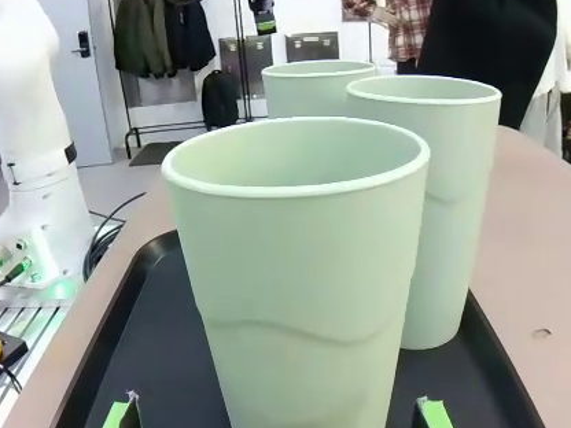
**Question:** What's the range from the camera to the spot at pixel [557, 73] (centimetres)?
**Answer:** around 156.8 centimetres

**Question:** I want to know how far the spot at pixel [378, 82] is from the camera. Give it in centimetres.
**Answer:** around 29.4 centimetres

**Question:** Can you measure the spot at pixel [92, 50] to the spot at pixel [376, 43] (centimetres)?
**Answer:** around 221.8 centimetres

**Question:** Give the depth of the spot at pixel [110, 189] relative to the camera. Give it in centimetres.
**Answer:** around 333.2 centimetres

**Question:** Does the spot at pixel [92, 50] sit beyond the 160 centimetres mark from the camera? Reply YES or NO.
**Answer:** YES

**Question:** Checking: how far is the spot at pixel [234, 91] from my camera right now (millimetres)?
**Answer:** around 3958 millimetres

